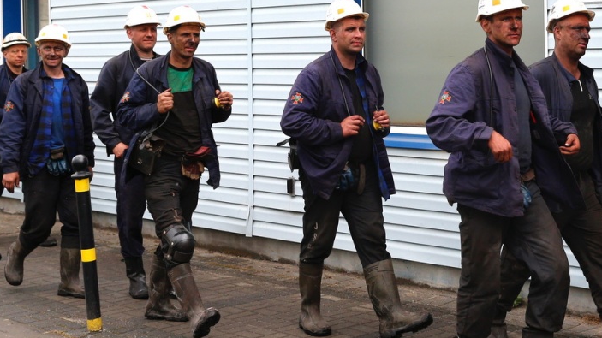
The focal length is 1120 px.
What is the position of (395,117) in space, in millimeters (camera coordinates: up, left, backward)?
(443, -812, -9594)

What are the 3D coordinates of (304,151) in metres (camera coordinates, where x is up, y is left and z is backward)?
(0.12, -0.02, -7.33)

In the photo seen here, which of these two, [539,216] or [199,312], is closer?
[539,216]

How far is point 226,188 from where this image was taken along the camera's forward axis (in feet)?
36.1

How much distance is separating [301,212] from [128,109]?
280 centimetres

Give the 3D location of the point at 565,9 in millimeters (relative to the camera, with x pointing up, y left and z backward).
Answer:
(965, -1603, -6709)

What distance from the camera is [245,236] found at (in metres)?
10.8

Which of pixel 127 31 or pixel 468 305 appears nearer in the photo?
pixel 468 305

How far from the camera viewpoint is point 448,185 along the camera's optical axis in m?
6.27

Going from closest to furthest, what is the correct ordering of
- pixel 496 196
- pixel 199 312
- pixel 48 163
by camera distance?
pixel 496 196
pixel 199 312
pixel 48 163

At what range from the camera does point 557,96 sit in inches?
263

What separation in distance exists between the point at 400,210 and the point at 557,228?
3077 mm

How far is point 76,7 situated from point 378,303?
273 inches

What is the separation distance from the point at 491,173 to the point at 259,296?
341 cm

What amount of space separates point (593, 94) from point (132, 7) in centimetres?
635

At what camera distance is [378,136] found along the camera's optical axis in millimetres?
7373

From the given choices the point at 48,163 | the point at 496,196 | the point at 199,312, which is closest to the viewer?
the point at 496,196

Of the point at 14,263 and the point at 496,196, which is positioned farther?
the point at 14,263

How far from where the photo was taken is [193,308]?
24.2ft

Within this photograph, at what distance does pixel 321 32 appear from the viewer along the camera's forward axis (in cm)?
980

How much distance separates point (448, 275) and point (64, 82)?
3.45m

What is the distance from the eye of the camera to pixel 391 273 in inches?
288

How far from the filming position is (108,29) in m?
12.4
